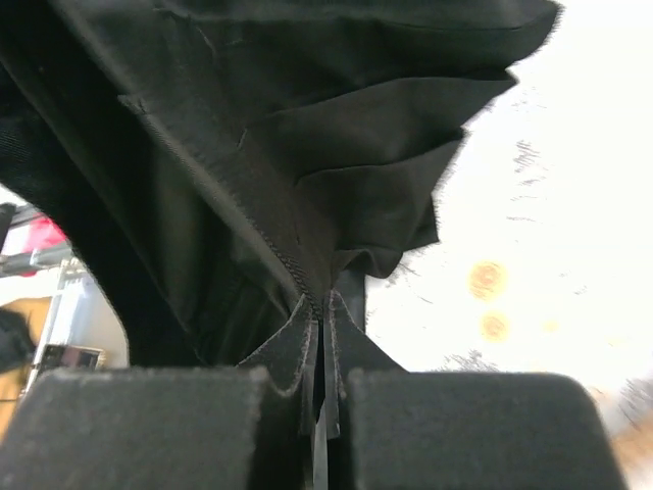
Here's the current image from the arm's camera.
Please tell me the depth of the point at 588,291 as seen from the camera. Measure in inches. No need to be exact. 12 inches
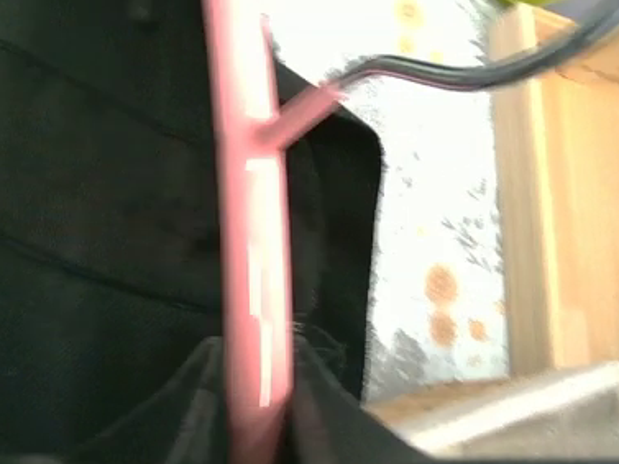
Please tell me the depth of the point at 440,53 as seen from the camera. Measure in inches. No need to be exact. 27 inches
